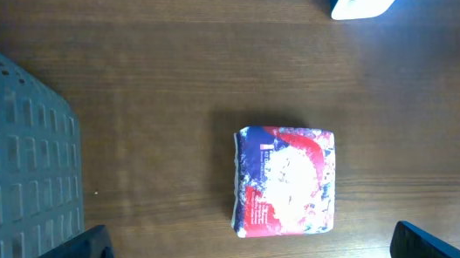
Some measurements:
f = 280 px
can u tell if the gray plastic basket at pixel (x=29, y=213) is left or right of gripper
Pretty sure it's left.
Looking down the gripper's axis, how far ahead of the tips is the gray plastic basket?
About 4.2 inches along the axis.
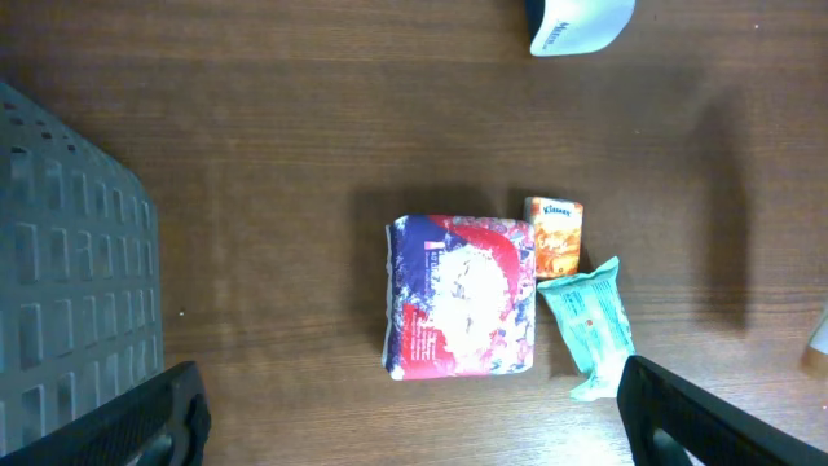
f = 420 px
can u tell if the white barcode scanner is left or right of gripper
Pretty sure it's right.
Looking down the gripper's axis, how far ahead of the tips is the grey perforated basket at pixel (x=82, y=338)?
About 4.5 inches along the axis.
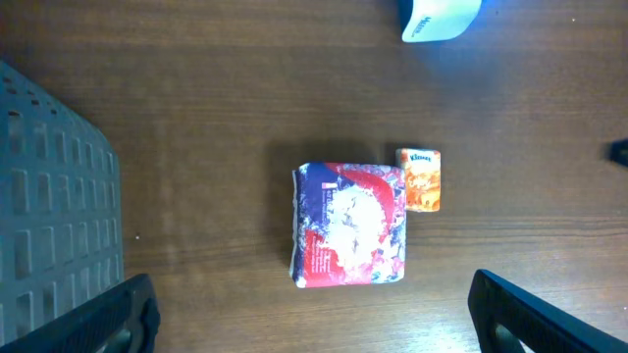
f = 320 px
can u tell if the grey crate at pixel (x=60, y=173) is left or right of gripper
Pretty sure it's left.
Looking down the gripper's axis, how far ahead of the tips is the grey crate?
About 5.8 inches along the axis.
